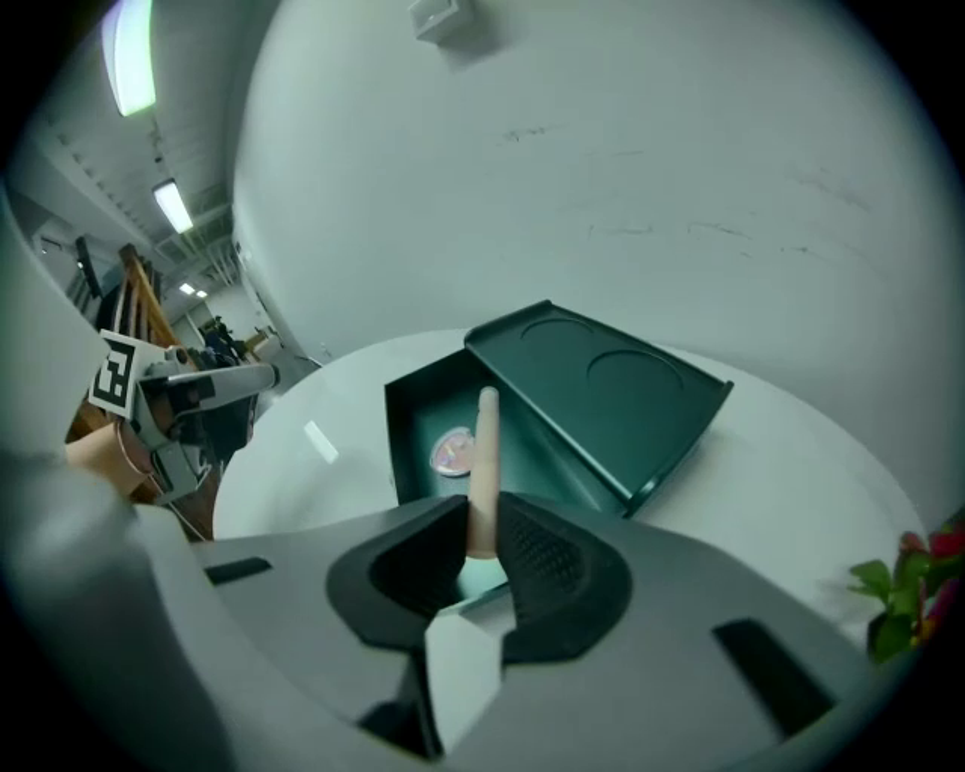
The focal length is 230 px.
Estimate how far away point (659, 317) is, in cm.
28.0
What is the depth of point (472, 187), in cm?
31.1
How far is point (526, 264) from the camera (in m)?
0.35
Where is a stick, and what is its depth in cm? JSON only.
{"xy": [484, 451], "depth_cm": 13.0}
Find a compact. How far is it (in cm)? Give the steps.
Location: (451, 451)
Edges: (451, 428), (451, 477)
Size in pixels = 477 - 428 = 49 px
True size ≈ 5.2 cm
Depth = focal length × true size / size in pixels = 230 × 5.2 / 49 = 24.4 cm
